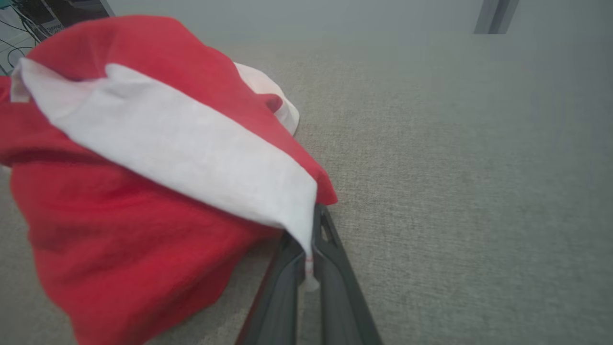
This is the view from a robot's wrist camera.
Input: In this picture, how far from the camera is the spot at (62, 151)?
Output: 0.080 meters
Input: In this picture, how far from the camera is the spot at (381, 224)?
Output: 0.124 meters
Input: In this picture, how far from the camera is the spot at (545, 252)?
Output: 0.105 meters
